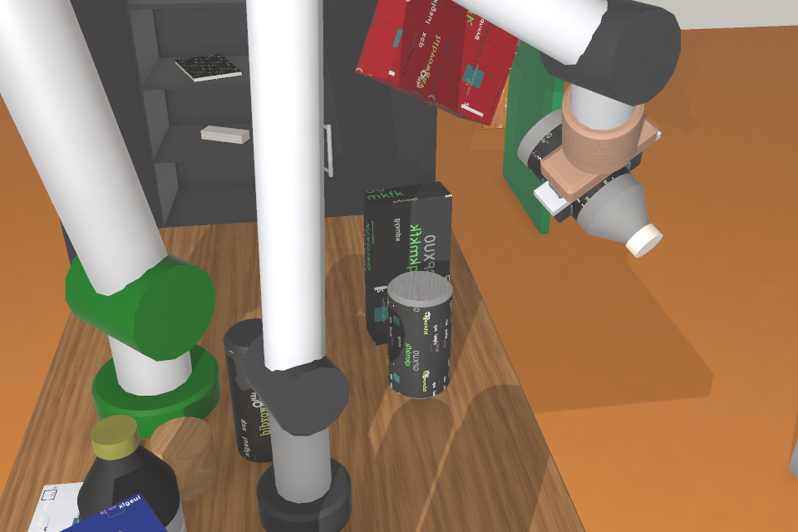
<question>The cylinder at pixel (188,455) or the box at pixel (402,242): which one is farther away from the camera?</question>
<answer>The box.</answer>
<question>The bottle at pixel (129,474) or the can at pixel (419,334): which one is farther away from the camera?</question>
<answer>The can.</answer>
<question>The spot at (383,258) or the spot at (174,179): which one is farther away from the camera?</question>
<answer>The spot at (174,179).</answer>
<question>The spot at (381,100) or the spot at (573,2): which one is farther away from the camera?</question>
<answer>The spot at (381,100).</answer>
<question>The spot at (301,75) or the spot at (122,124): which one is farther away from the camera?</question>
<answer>The spot at (122,124).</answer>
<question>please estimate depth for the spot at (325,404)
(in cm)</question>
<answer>62.3 centimetres.</answer>
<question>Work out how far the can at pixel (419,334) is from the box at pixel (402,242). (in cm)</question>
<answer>12.0 centimetres.</answer>
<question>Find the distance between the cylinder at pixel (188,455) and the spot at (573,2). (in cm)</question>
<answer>48.1 centimetres.</answer>
